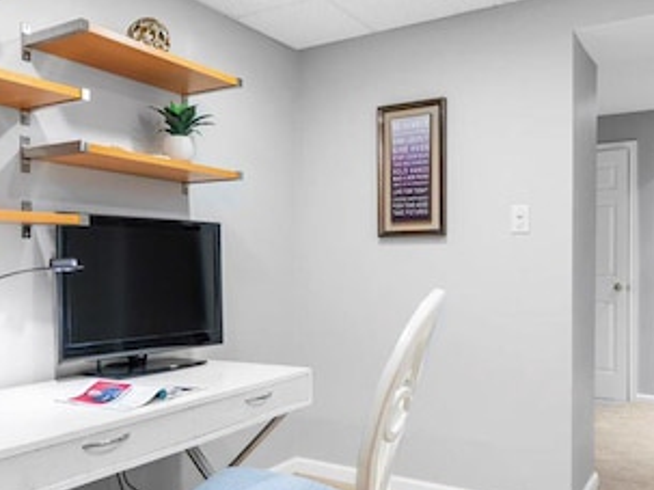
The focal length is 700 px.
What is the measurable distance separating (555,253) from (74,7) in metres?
2.21

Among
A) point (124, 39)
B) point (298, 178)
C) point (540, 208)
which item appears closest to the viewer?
point (124, 39)

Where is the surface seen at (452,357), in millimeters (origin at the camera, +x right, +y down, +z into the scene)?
(574, 533, 3373)

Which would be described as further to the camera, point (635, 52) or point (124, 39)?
point (635, 52)

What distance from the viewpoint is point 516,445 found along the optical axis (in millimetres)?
3222

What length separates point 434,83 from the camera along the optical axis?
11.3 ft

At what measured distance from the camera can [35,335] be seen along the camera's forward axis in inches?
87.2

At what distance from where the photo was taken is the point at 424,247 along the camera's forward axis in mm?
3457

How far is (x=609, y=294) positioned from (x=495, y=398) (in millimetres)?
3044

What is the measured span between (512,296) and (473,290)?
17 centimetres

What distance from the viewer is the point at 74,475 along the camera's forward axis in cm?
155

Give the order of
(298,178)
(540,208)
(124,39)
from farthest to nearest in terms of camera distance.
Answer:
(298,178)
(540,208)
(124,39)

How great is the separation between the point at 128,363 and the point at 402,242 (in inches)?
61.4

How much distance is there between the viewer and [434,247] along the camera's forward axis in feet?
11.3

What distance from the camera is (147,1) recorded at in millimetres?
2800

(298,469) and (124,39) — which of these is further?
(298,469)

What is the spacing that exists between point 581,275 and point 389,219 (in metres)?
0.90

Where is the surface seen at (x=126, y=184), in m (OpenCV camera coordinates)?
(-0.78, -0.23, 2.61)

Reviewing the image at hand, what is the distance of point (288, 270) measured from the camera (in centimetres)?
370

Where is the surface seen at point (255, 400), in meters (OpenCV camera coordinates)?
(-0.24, 0.51, 2.27)

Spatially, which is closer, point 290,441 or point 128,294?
point 128,294

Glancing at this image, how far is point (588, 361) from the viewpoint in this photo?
137 inches

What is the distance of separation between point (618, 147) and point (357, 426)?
3641 millimetres
